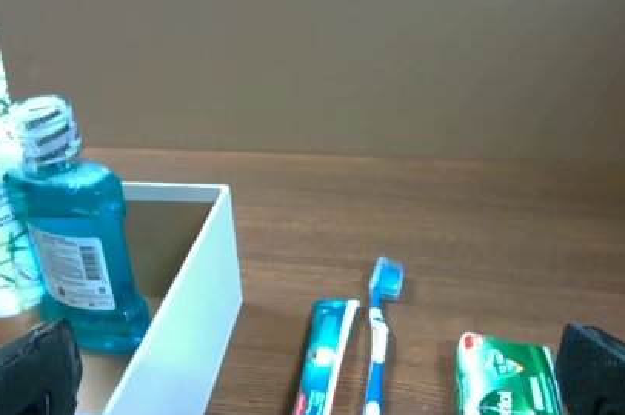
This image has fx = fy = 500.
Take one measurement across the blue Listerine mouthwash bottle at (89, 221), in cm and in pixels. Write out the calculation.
Real size ≈ 6.3 cm
Edge pixels: (31, 238), (125, 212)
Apparent size = √((125 - 31)² + (238 - 212)²) = 98 px
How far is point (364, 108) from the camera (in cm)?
60.7
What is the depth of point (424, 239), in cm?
46.6
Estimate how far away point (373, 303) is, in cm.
37.4
